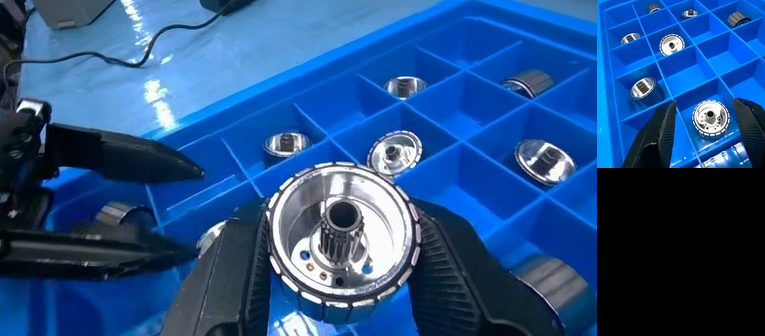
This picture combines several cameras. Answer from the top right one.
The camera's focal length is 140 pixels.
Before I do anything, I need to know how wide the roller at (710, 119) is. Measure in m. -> It's about 0.035 m across.
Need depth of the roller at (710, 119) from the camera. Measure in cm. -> 13.1 cm from the camera.
